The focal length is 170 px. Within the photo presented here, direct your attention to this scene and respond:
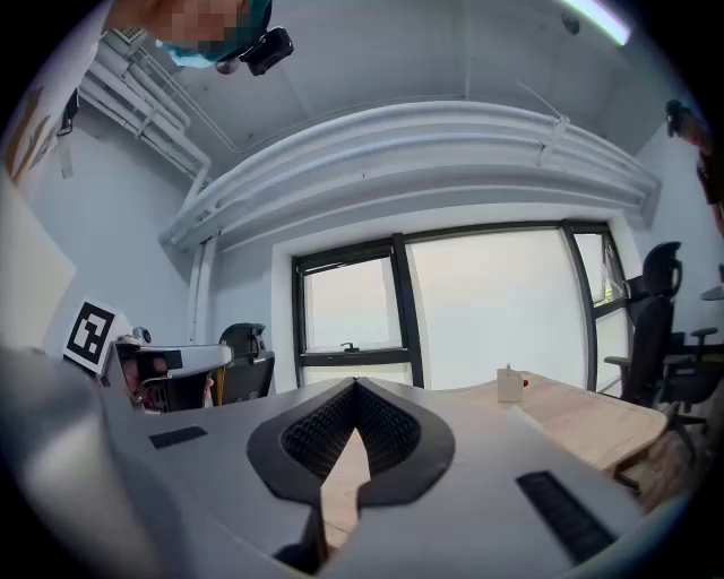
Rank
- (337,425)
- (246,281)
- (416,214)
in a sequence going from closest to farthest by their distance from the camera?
(337,425), (416,214), (246,281)

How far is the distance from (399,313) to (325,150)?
3.519 ft

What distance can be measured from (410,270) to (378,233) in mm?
356

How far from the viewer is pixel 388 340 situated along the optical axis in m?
1.174

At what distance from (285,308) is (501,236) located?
1.711m

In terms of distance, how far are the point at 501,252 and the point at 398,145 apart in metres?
1.021

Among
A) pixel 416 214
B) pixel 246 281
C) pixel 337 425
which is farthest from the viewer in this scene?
pixel 246 281

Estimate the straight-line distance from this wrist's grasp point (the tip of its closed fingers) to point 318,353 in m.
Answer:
1.256

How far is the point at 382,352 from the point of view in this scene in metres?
1.135

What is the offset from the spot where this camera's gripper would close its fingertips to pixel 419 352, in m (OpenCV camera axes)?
(0.382, 0.328, 0.933)

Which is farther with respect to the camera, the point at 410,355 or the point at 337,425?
the point at 410,355

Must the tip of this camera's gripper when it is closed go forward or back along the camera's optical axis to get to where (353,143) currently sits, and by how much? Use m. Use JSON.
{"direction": "forward", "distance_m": 0.591}

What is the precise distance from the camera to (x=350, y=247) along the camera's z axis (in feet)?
4.255

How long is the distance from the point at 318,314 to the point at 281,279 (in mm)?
398

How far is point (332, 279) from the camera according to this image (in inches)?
52.94

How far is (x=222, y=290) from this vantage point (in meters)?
1.218

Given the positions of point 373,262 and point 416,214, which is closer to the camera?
point 416,214

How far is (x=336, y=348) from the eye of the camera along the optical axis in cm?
125.2

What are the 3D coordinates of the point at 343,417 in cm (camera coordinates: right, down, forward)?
(-1.1, 7.5, 9.0)

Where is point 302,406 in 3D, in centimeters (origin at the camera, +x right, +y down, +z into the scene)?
(-2.8, 5.4, 7.0)

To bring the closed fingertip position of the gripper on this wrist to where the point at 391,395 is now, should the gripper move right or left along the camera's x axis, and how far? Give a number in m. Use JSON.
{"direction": "right", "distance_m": 0.023}

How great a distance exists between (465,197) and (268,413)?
4.077 ft

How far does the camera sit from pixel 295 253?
4.363ft

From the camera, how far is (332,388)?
0.301 feet

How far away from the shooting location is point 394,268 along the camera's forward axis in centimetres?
120.2

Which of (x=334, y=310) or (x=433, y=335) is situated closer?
(x=433, y=335)

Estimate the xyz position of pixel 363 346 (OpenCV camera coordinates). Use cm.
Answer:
(1.9, 39.0, 121.5)
